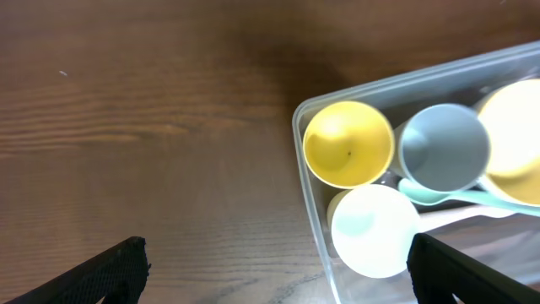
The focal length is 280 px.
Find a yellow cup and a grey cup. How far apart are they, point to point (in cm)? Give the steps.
Yellow cup: pixel (349, 134), depth ≈ 28.5 cm
Grey cup: pixel (441, 156), depth ≈ 26.4 cm
Offset across the image ≈ 8.7 cm
Depth offset = 28.5 − 26.4 = 2.1 cm
Distance = √(offset across the image² + depth offset²) = √(8.7² + 2.1²) = 8.9 cm
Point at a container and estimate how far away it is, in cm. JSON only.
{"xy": [499, 241], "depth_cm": 31.5}
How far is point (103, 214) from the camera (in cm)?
32.5
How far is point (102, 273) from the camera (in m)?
0.072
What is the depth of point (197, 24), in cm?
33.5
